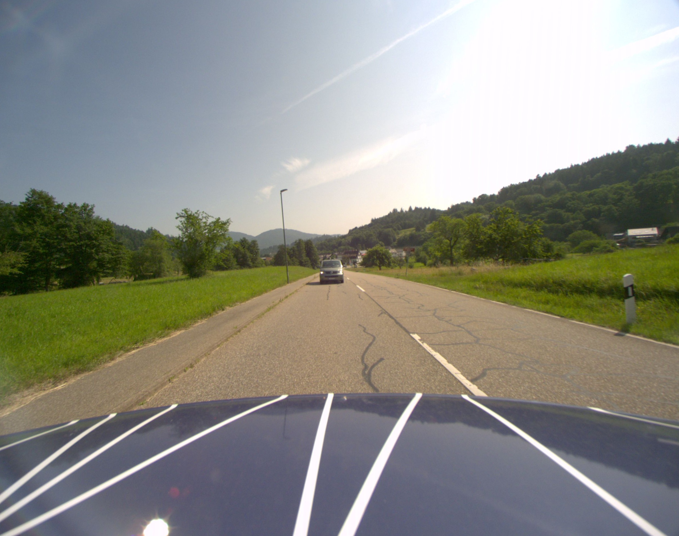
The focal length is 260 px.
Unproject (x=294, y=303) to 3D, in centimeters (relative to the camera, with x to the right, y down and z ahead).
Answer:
(-194, 150, 1107)

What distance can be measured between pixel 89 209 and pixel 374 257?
2136 inches

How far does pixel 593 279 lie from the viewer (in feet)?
26.8

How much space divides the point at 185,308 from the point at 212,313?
165 centimetres

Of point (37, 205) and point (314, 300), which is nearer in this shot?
point (314, 300)

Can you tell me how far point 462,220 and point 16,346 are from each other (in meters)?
48.9

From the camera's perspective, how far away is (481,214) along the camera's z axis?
4423cm

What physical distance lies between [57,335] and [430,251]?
5352cm

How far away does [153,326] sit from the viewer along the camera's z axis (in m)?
6.58

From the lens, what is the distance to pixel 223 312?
340 inches

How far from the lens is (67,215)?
4048 cm

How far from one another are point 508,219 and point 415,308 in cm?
3588

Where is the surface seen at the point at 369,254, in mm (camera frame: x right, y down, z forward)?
(6875, -3198, 60334)

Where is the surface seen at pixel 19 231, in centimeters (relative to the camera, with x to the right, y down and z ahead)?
(-4629, -525, 3604)

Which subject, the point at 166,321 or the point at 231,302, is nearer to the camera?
the point at 166,321

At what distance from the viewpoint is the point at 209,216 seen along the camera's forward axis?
80.6ft

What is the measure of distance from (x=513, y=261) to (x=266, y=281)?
30.8 meters

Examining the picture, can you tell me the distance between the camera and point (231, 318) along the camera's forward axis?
8042 millimetres

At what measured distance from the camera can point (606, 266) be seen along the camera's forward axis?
956 cm

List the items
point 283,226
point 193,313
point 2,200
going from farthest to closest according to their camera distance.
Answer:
point 2,200
point 283,226
point 193,313

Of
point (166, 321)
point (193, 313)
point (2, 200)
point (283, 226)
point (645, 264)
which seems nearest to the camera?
point (166, 321)

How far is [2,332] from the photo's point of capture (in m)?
6.93

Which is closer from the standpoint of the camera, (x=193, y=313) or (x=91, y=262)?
(x=193, y=313)
